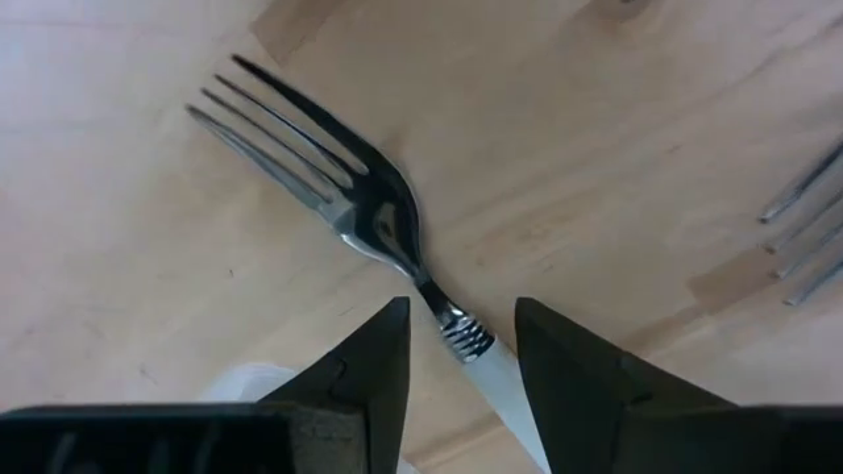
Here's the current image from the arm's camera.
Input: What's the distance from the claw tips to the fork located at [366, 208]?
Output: The fingertips are 37mm from the fork located at [366, 208].
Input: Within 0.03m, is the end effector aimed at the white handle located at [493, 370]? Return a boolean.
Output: true
